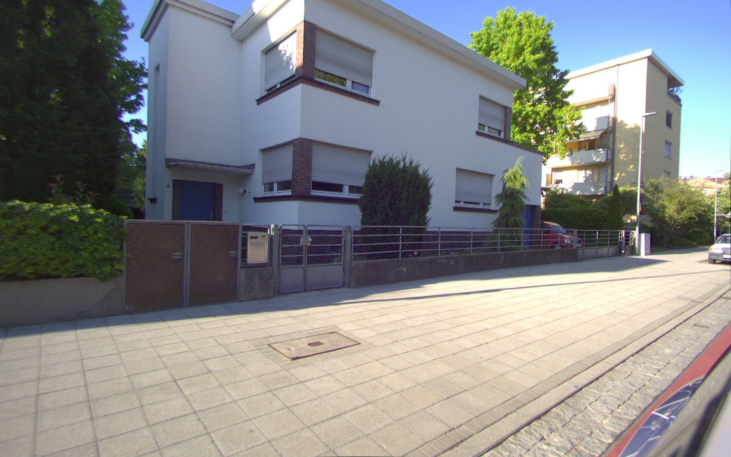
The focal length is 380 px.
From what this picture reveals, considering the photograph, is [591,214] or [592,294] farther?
[591,214]

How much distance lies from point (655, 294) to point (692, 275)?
5144 millimetres

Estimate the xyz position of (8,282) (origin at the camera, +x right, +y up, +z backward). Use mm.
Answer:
(-4048, -639, -4351)

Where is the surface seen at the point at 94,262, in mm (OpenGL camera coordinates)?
(-3376, -467, -4795)

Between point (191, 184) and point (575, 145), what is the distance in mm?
35471

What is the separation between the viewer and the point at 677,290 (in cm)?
927

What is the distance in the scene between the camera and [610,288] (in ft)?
28.8

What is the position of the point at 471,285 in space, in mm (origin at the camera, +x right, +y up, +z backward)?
(2411, -1272, -8197)

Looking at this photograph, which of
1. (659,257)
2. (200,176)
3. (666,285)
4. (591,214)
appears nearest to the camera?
(666,285)

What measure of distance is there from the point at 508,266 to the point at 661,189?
24.4 meters

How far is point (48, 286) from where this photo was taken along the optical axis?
4553mm

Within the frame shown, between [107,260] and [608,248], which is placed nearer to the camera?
[107,260]

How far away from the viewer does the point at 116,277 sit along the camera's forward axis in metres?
5.01

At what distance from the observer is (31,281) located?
4.47m

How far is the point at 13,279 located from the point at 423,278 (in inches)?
276

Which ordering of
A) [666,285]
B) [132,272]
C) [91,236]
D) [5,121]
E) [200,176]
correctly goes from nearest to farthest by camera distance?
[91,236] → [132,272] → [5,121] → [666,285] → [200,176]

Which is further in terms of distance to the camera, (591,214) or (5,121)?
(591,214)

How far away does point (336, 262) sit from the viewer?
7.48 m

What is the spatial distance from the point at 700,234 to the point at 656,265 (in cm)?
2773

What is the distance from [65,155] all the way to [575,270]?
13.2 metres

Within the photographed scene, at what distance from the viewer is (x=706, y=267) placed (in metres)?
14.1

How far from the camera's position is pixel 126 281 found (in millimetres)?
5096

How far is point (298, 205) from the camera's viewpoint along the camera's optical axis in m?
10.3
